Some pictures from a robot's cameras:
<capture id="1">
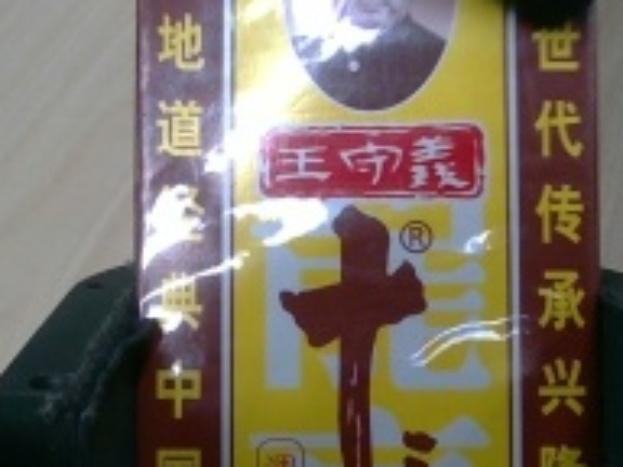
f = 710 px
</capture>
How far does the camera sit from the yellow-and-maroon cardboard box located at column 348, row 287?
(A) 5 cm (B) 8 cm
B
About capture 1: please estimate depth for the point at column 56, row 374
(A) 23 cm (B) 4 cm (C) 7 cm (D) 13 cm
C
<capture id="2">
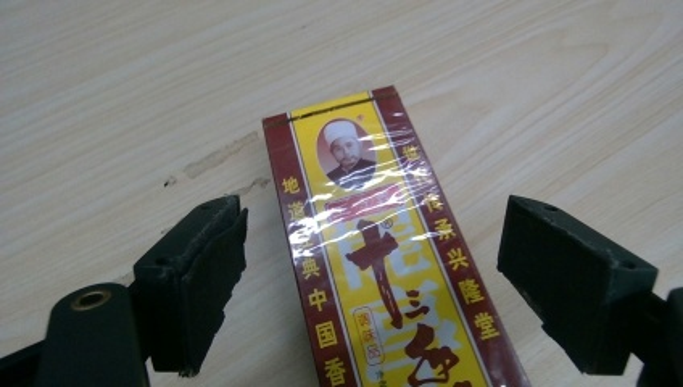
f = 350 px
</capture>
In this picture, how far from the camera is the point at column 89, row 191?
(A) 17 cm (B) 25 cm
A
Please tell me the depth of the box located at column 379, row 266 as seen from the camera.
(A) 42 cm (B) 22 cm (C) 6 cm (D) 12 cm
D
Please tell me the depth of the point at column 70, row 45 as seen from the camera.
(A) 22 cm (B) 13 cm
A
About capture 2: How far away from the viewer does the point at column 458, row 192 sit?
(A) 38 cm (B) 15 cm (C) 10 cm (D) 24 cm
B
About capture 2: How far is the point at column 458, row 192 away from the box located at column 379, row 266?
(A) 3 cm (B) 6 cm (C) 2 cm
B
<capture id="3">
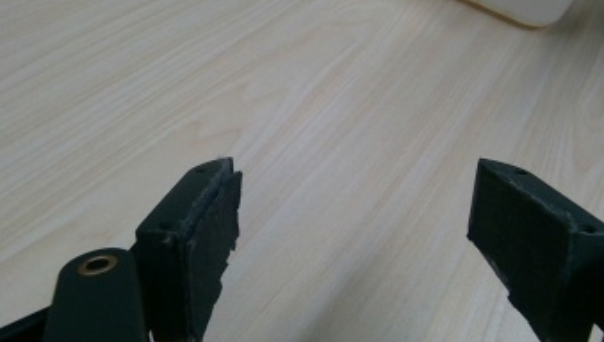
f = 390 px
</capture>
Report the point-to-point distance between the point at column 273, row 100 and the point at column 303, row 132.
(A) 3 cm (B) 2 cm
A
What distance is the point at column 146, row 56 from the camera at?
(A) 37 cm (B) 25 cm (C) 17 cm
B
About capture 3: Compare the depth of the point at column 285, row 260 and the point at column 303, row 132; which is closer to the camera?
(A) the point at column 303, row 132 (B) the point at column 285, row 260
B
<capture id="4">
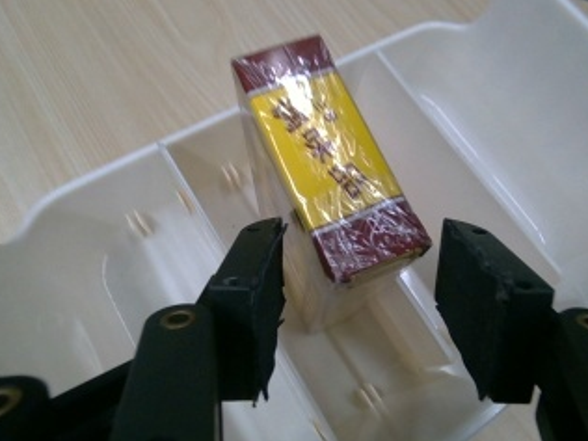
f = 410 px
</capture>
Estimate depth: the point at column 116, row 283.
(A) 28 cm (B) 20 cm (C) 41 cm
B
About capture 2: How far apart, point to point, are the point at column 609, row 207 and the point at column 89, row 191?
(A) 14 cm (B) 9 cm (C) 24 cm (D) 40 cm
C
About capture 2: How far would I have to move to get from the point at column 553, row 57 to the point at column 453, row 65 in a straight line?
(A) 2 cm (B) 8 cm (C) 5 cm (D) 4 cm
C
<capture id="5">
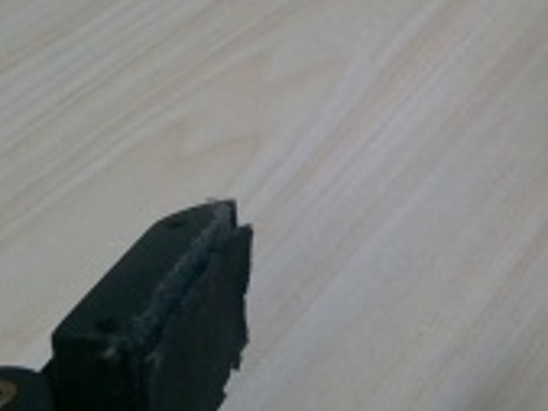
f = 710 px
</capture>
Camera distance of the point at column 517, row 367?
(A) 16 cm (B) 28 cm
A
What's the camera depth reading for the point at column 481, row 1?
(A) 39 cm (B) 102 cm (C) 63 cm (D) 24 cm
D
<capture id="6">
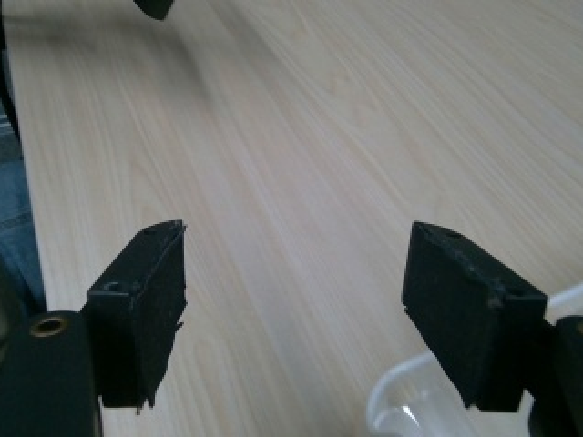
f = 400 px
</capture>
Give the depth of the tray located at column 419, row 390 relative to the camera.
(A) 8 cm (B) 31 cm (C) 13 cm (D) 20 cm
D
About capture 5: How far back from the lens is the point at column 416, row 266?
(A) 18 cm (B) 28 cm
A
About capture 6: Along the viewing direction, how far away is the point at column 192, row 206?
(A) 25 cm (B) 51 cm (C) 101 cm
A
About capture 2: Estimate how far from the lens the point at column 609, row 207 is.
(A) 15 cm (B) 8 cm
A
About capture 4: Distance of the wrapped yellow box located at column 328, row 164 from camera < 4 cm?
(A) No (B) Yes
A
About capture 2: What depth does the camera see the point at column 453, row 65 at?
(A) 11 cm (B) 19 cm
B
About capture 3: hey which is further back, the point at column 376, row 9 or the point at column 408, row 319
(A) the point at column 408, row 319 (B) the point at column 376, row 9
B
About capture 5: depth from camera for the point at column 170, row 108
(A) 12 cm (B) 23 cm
B
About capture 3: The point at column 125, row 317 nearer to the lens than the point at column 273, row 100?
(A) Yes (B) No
A
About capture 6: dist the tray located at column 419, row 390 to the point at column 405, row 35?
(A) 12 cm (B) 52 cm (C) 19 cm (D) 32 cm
D
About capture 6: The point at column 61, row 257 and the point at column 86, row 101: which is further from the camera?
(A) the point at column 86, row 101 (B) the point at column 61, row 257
A
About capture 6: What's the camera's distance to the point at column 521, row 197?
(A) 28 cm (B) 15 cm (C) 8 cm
A
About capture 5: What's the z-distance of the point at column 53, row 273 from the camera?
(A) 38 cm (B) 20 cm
B
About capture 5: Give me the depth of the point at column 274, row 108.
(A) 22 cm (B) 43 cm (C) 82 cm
A
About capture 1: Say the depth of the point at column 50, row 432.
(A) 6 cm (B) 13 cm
A
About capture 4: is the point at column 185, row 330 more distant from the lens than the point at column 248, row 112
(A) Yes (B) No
B
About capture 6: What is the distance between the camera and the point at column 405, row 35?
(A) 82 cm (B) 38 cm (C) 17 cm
B
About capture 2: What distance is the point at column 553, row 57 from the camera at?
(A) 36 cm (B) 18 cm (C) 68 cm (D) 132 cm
B
